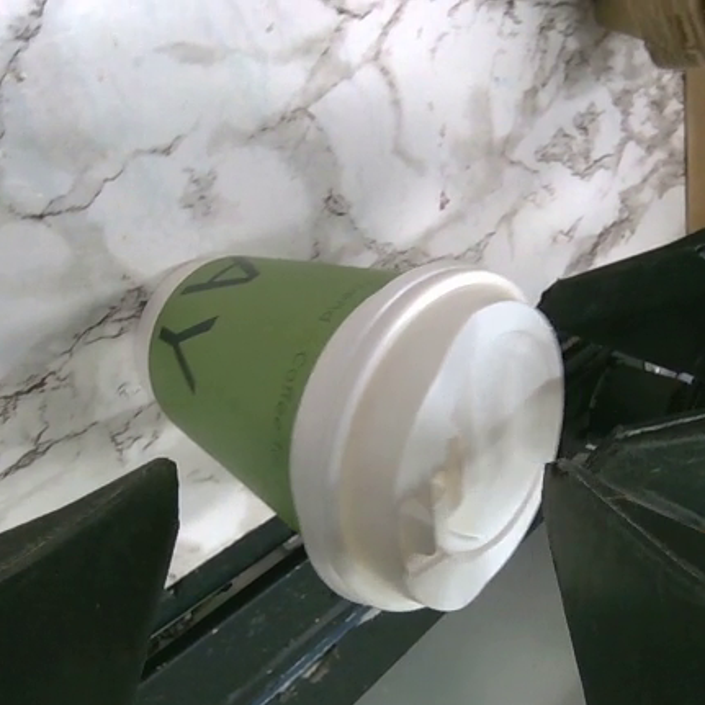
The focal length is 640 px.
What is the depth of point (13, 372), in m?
0.19
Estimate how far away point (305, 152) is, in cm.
23.9
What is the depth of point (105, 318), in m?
0.20
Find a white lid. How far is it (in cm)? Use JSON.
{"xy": [427, 419], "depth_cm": 13.9}
